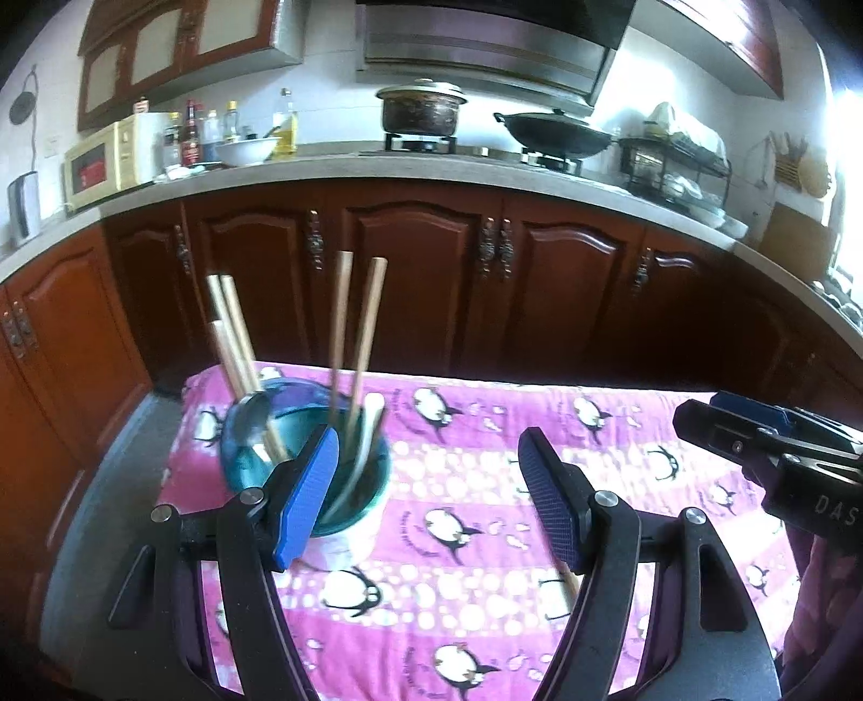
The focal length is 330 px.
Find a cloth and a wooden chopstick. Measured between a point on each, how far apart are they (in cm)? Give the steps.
Cloth: at (453, 609), depth ≈ 21.7 cm
Wooden chopstick: at (378, 263), depth ≈ 22.5 cm
Offset in the image plane ≈ 28.3 cm
Depth offset = 22.5 − 21.7 = 0.8 cm
Straight-line distance = √(offset in the image plane² + depth offset²) = √(28.3² + 0.8²) = 28.3 cm
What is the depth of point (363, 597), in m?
0.22
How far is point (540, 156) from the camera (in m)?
0.84
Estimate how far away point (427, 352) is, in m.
0.89
